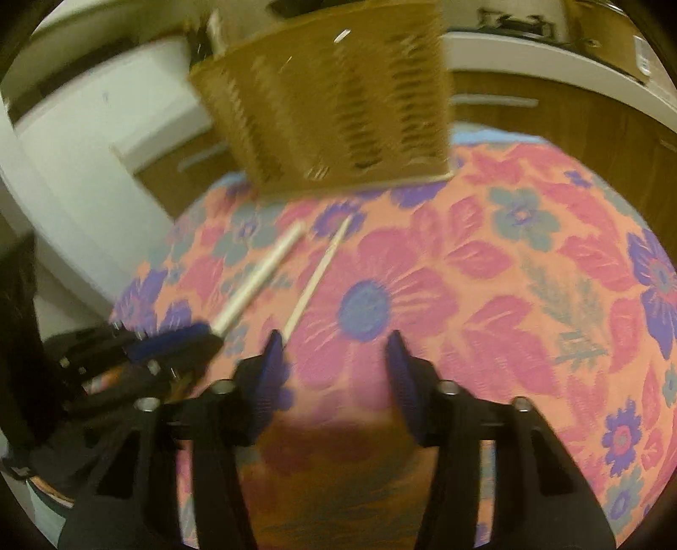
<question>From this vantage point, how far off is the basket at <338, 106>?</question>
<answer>The depth of the basket at <338, 106> is 15 cm.</answer>
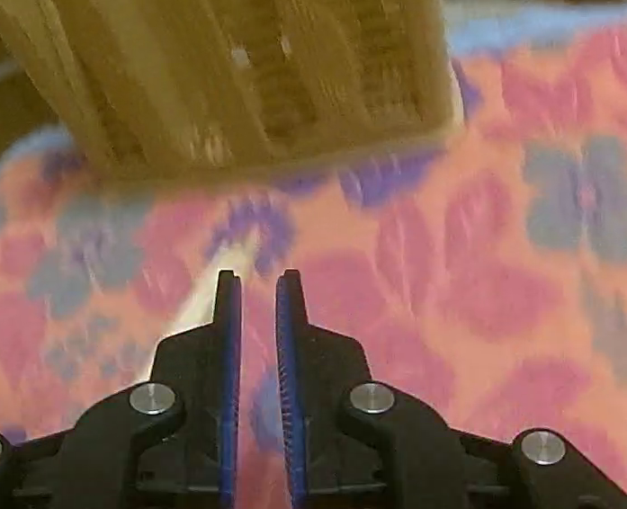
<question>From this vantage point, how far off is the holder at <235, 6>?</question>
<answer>The depth of the holder at <235, 6> is 18 cm.</answer>
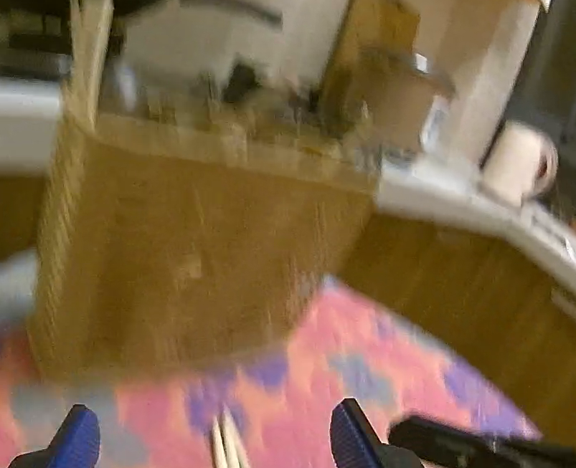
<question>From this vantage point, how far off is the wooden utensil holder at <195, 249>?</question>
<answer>The depth of the wooden utensil holder at <195, 249> is 21 cm.</answer>
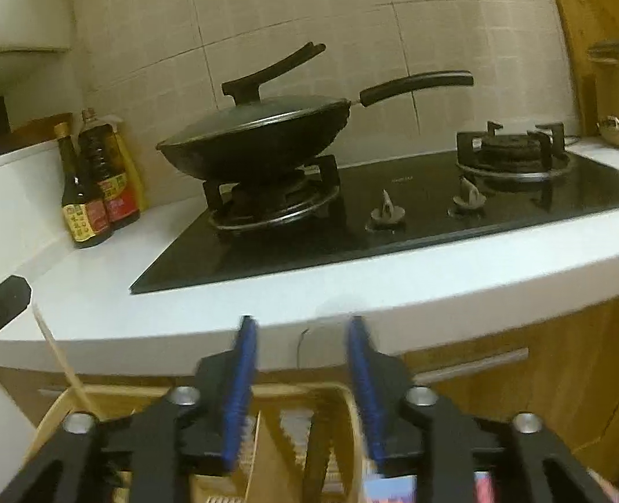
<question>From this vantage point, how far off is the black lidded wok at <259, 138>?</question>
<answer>The depth of the black lidded wok at <259, 138> is 43 cm.</answer>
